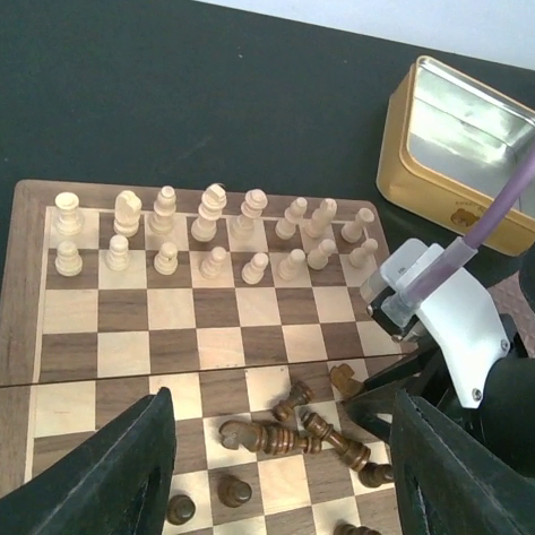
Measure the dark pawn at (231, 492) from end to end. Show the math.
True span ≈ 2.0 cm
Endpoints: (218, 492), (251, 492)
Apparent span = 251 - 218 = 33 px
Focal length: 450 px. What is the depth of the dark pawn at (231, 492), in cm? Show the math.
Distance = focal length · true span / apparent span = 450 · 2.0 / 33 = 27.3 cm
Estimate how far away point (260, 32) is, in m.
0.517
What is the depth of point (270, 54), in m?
0.502
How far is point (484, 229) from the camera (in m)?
0.191
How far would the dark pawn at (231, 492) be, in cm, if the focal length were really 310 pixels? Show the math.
Distance = focal length · true span / apparent span = 310 · 2.0 / 33 = 18.8 cm
